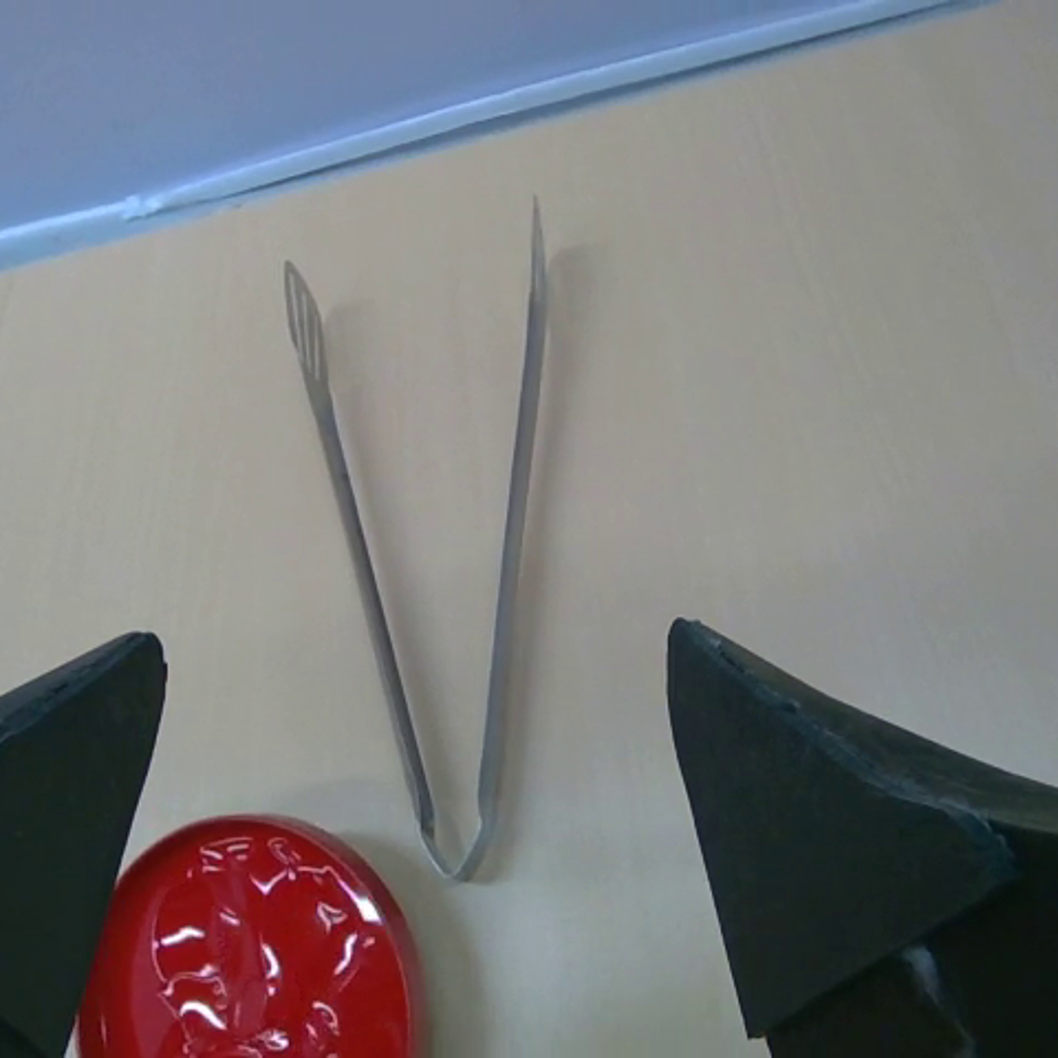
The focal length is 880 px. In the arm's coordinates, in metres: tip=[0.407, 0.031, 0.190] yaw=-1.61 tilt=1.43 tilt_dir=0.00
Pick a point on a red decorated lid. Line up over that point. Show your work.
Red decorated lid: pixel (254, 942)
Where the gripper would land: (568, 845)
Gap right in the picture ≈ -0.095 m
Gap up in the picture ≈ -0.029 m
Picture right, in the arm's axes = (cos(yaw), sin(yaw)) = (cos(-1.61), sin(-1.61)) = (-0.039, -0.999)
Picture up, in the arm's axes = (-sin(yaw), cos(yaw)) = (0.999, -0.039)
Move = gap right * picture right + gap up * picture up = -0.095 * (-0.039, -0.999) + (-0.029) * (0.999, -0.039) = (-0.025, 0.096) m
Goal = tip + move = (0.407, 0.031) + (-0.025, 0.096) = (0.382, 0.127) m
Length of the move = sqrt((-0.025)^2 + 0.096^2) = 0.099 m
Already lined up (within 0.02 m)? 0.099 >= 0.02, so no
